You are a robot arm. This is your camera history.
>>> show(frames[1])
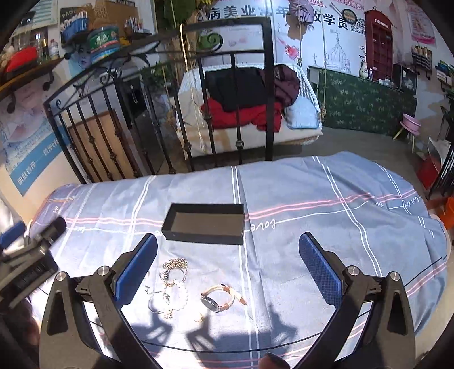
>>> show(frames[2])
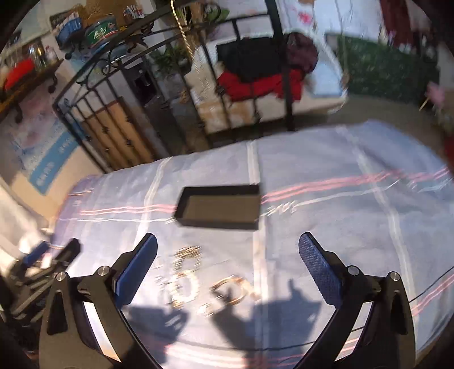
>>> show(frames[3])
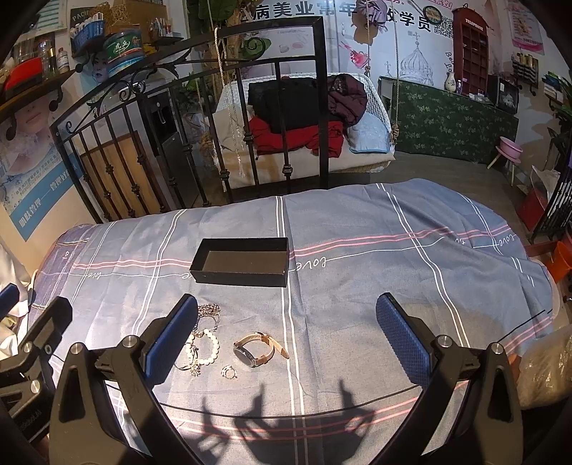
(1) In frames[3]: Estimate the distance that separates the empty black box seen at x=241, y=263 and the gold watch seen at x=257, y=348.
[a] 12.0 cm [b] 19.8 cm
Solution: b
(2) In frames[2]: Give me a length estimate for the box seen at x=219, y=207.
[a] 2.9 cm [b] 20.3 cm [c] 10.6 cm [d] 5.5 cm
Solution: b
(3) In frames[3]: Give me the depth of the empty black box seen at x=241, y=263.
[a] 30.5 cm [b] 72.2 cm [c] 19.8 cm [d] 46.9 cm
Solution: d
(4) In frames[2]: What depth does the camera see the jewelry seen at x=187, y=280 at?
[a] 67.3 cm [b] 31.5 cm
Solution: b
